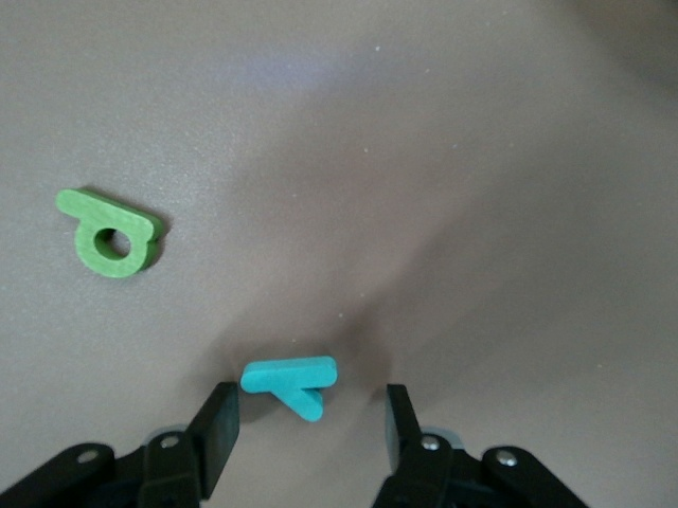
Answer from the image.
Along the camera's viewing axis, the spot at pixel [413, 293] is 152 millimetres out.
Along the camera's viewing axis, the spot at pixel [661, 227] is 151 millimetres out.
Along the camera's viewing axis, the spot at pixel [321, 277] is 149 millimetres out.
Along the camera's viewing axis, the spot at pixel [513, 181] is 146 millimetres out.
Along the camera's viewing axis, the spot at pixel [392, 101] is 139 millimetres out.
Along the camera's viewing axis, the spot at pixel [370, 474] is 165 millimetres out.
